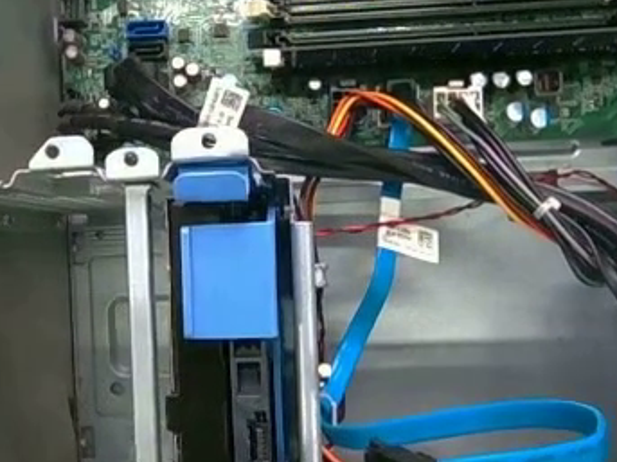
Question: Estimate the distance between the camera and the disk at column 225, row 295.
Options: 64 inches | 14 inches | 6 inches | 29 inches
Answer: 6 inches

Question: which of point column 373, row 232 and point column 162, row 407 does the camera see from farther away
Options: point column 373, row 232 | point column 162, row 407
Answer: point column 373, row 232

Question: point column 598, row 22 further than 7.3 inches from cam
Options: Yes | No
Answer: Yes

